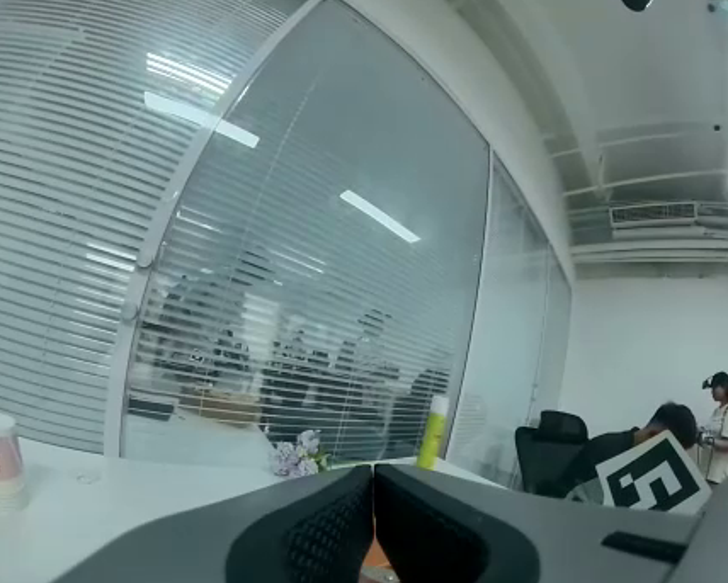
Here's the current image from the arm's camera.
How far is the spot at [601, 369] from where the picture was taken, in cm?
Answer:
201.5 cm.
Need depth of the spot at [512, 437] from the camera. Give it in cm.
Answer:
137.1 cm.
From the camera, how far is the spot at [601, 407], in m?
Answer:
1.863 m.
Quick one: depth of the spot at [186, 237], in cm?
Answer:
45.7 cm.
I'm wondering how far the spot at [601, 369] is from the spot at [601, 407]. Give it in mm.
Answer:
390 mm.
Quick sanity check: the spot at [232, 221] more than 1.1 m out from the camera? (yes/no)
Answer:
No.
